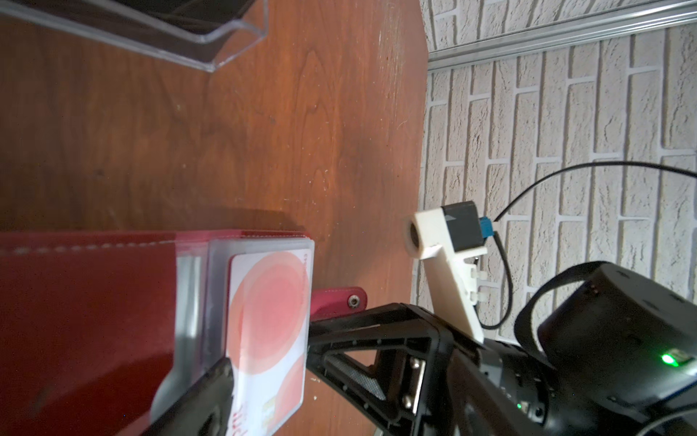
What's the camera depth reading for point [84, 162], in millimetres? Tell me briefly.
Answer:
Looking through the camera, point [84, 162] is about 70 mm away.
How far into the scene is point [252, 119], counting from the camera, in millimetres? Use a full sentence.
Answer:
From where the picture was taken, point [252, 119] is about 124 mm away.
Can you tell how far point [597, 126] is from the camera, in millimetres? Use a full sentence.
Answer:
From where the picture was taken, point [597, 126] is about 493 mm away.
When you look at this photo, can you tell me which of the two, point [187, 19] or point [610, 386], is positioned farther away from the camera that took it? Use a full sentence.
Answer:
Checking point [187, 19] against point [610, 386], the farther from the camera turns out to be point [610, 386].
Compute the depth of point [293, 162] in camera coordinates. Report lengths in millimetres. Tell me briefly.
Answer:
The camera's distance to point [293, 162] comes out to 156 mm.
